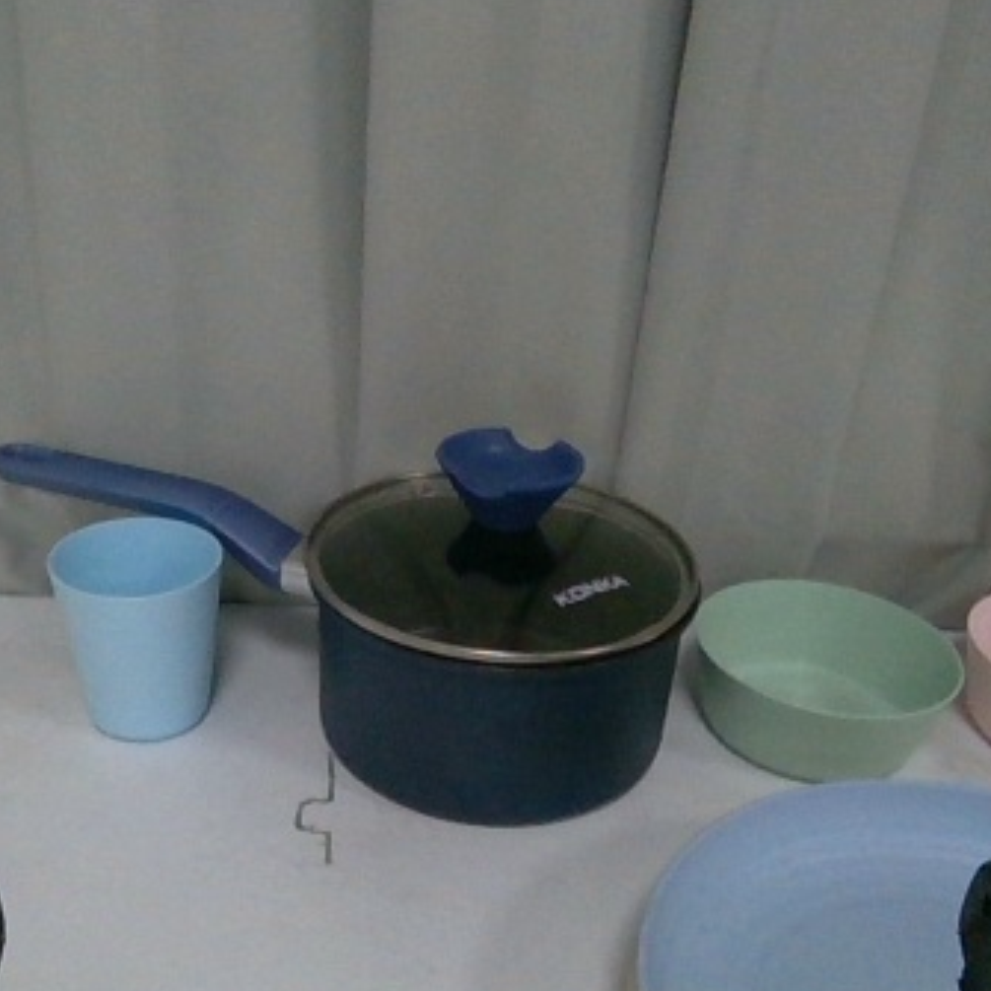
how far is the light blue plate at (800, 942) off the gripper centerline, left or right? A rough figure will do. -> Right 16 cm.
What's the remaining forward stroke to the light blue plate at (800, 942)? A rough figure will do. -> 24 cm.
